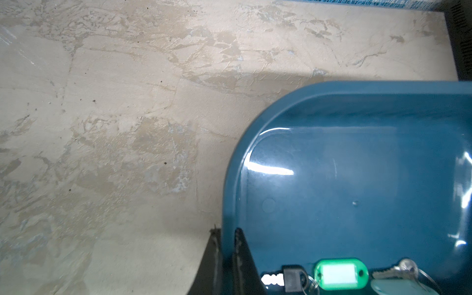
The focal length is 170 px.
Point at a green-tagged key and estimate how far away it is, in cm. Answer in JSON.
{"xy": [338, 273], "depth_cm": 13.6}
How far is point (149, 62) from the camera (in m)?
0.218
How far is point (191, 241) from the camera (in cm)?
15.3
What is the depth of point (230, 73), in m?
0.219
